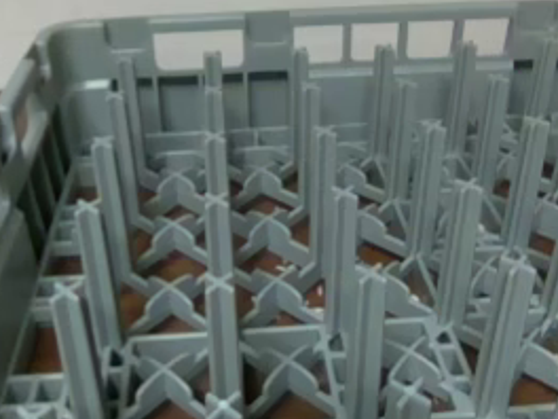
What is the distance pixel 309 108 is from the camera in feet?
1.346

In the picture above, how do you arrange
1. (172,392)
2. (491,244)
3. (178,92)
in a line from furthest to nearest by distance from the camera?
1. (178,92)
2. (491,244)
3. (172,392)

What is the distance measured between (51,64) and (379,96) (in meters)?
0.208

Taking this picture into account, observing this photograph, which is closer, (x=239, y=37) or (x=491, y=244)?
(x=491, y=244)

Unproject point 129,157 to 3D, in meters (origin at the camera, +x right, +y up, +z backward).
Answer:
(-0.089, 0.032, -0.410)

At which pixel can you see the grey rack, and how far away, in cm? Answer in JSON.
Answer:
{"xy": [335, 274], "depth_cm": 30.9}

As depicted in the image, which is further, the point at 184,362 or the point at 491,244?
the point at 491,244

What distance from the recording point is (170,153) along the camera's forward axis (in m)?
0.447

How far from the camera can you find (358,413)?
275mm

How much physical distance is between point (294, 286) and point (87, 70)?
20.1 cm

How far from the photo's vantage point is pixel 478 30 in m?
0.502

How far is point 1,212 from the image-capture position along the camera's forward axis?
320 mm

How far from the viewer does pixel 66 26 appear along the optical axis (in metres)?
0.422

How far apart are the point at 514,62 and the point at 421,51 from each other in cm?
9.8

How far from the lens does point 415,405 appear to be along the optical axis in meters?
0.195

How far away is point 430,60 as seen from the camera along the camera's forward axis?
1.498ft

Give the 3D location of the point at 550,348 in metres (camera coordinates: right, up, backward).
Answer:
(0.126, -0.064, -0.326)

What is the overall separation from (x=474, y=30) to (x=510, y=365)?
30.0cm
